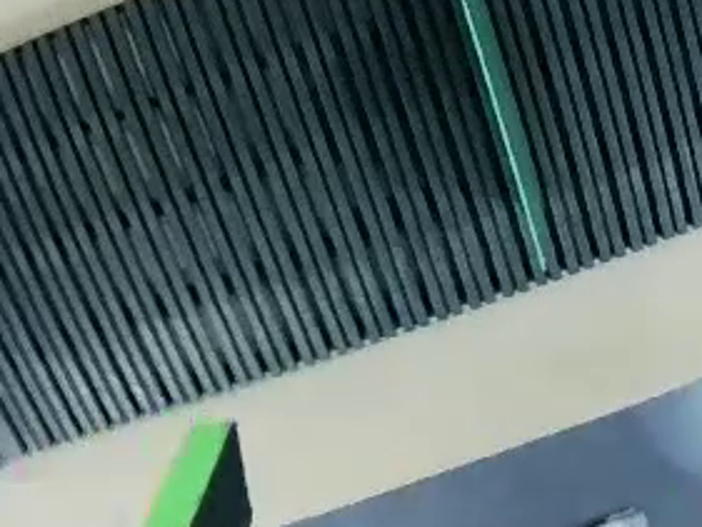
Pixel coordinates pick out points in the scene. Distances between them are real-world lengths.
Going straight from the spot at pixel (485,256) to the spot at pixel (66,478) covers 24cm.
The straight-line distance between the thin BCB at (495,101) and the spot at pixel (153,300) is 17cm.
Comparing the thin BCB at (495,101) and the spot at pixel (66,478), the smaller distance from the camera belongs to the thin BCB at (495,101).
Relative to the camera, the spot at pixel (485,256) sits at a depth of 39cm.
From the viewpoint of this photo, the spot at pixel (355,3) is 35cm away.
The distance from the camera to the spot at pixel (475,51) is 36cm.
